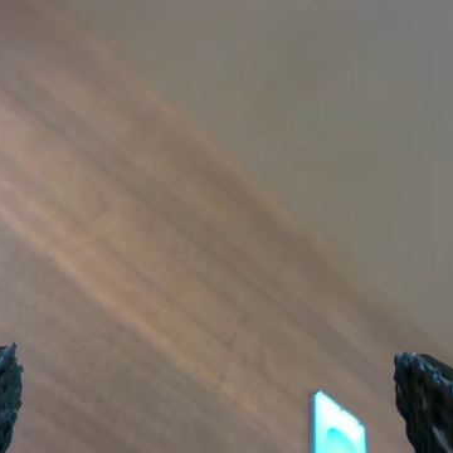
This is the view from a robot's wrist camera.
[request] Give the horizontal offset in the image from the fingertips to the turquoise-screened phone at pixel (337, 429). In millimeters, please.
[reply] right by 110
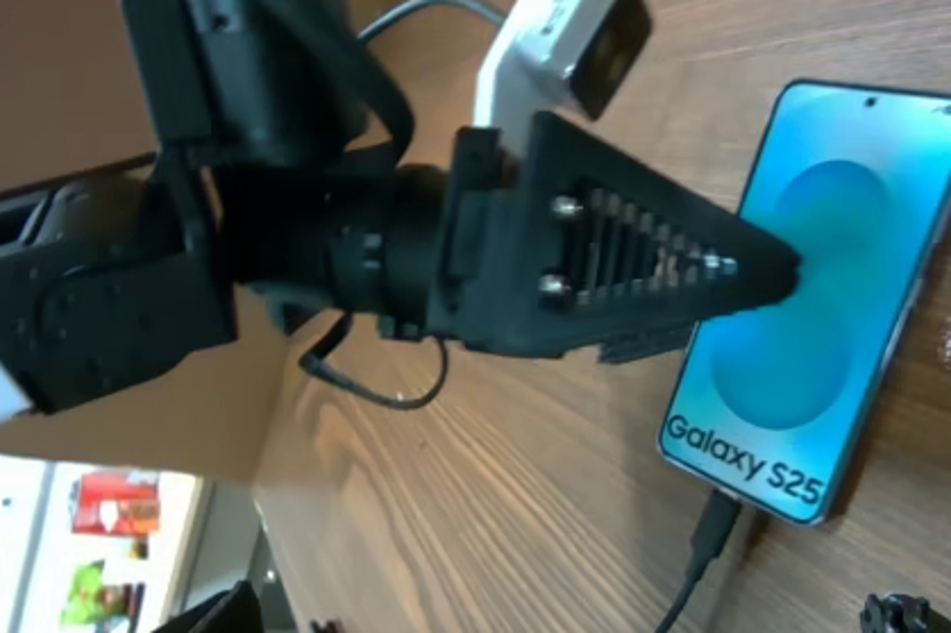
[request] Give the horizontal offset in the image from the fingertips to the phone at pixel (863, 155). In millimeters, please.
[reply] right by 100
